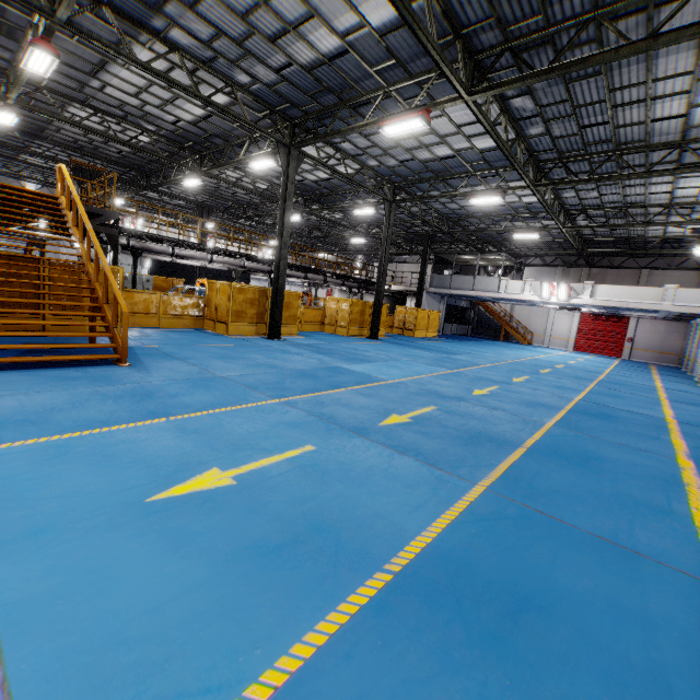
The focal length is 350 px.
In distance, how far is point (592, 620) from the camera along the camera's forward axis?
245 cm

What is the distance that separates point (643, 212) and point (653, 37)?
16892mm

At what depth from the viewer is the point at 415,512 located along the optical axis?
3.51 metres

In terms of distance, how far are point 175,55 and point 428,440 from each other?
46.4 feet

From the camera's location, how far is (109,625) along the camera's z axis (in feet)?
6.59

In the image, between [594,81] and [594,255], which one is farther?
[594,255]

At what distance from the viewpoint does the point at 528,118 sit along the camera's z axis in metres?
12.3

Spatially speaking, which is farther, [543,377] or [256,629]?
[543,377]

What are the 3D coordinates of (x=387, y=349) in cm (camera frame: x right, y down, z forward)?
(183, -3, 1695)

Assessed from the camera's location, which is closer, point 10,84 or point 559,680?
point 559,680

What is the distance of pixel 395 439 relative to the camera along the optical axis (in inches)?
213

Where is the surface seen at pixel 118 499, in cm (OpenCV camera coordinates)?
(-208, 134, 314)

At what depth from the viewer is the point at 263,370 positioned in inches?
358

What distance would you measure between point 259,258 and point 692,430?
20867mm

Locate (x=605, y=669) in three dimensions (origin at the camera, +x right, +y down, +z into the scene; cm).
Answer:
(153, 192, 210)

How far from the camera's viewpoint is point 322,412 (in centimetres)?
624

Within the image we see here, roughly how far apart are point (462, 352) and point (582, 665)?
723 inches

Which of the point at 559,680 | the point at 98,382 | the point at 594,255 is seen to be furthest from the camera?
the point at 594,255

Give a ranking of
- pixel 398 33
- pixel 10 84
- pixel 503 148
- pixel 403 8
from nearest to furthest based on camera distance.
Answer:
pixel 403 8
pixel 398 33
pixel 503 148
pixel 10 84

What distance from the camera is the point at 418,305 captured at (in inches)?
1091

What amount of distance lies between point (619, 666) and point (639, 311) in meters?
29.5

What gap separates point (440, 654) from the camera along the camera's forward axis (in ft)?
6.80

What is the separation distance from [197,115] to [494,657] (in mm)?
19229
